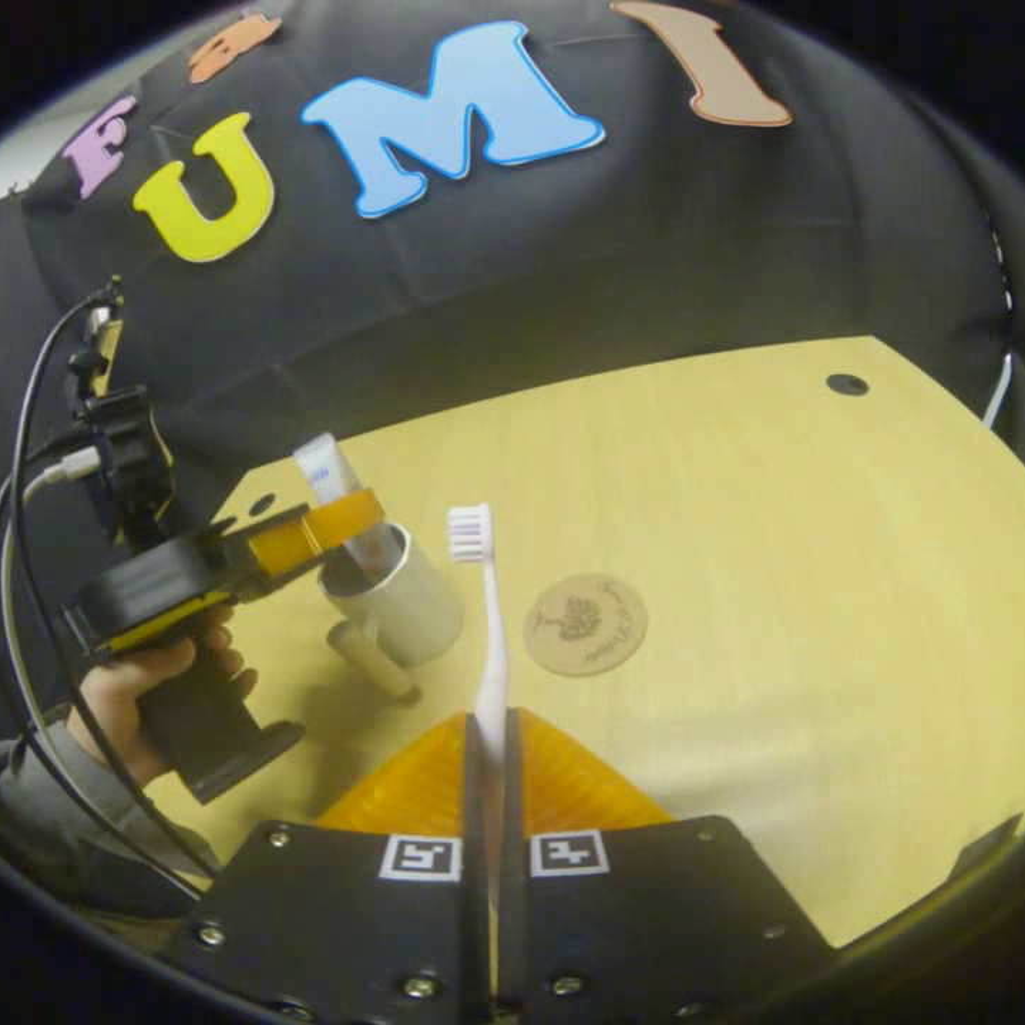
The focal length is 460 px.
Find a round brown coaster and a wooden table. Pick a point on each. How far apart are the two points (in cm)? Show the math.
Round brown coaster: pixel (585, 624), depth ≈ 27.5 cm
Wooden table: pixel (830, 568), depth ≈ 23.7 cm
Gap across the image ≈ 16.7 cm
Depth gap = 27.5 - 23.7 = 3.8 cm
Total distance = √(gap across the image² + depth gap²) = √(16.7² + 3.8²) = 17.1 cm
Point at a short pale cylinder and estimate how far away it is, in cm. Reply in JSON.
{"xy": [373, 661], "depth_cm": 22.9}
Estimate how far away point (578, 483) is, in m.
0.395
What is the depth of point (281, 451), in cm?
81.8
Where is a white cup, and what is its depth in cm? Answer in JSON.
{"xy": [413, 617], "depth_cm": 26.6}
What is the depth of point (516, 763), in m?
0.104
